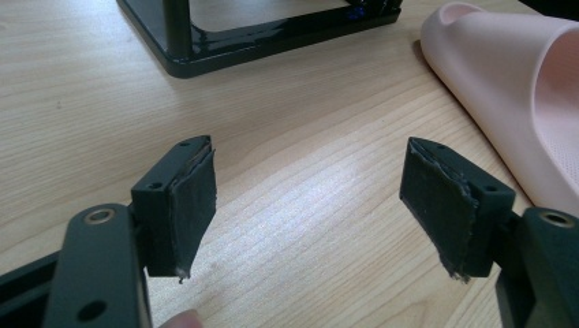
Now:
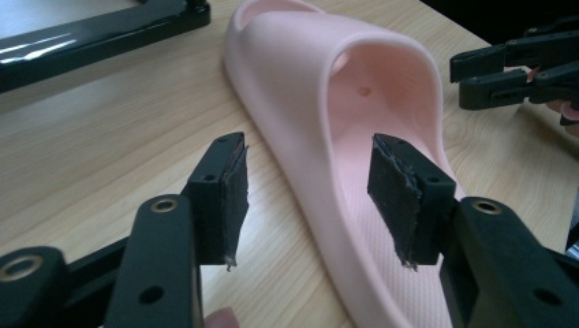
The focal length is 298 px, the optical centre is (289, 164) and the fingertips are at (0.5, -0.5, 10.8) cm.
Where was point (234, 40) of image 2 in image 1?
[439, 31]
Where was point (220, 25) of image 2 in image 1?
[407, 22]
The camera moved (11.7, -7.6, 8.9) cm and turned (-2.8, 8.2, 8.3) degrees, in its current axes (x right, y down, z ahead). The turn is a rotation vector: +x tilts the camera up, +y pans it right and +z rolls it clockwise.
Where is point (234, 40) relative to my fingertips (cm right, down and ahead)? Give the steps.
In image 1: (439, 31)
Lens distortion: small
Corrected for the turn = (439, 31) rotated by (2.8, -8.2, -8.3) degrees = (371, 4)
Disparity in x = 371 - 234 = 137 px
Pixels from centre = 371 - 289 = 82 px
Depth = (focal length · move right - pixels from centre · move ahead) / disparity = (298 · 11.7 - 82 · 8.9) / 137 = (3486.6 - 729.8) / 137 = 2756.8 / 137 = 20.1 cm
Right of the camera = (x - centre x) · depth / focal length = (234 - 289) · 20.1 / 298 = -3.7 cm
Down from the camera = (y - centre y) · depth / focal length = (40 - 164) · 20.1 / 298 = -8.4 cm
Offset = (right, down, depth) - fingertips = (-3.7, -8.4, 20.1) - (0.5, -0.5, 10.8) = (-4.2, -7.9, 9.3) cm
Between the fingers? no
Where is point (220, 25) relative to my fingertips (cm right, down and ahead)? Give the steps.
In image 1: (407, 22)
Lens distortion: small
Corrected for the turn = (407, 22) rotated by (2.8, -8.2, -8.3) degrees = (340, -3)
Disparity in x = 340 - 220 = 120 px
Pixels from centre = 340 - 289 = 51 px
Depth = (focal length · move right - pixels from centre · move ahead) / disparity = (298 · 11.7 - 51 · 8.9) / 120 = (3486.6 - 453.9) / 120 = 3032.7 / 120 = 25.3 cm
Right of the camera = (x - centre x) · depth / focal length = (220 - 289) · 25.3 / 298 = -5.9 cm
Down from the camera = (y - centre y) · depth / focal length = (25 - 164) · 25.3 / 298 = -11.8 cm
Offset = (right, down, depth) - fingertips = (-5.9, -11.8, 25.3) - (0.5, -0.5, 10.8) = (-6.4, -11.3, 14.5) cm
Between the fingers? no
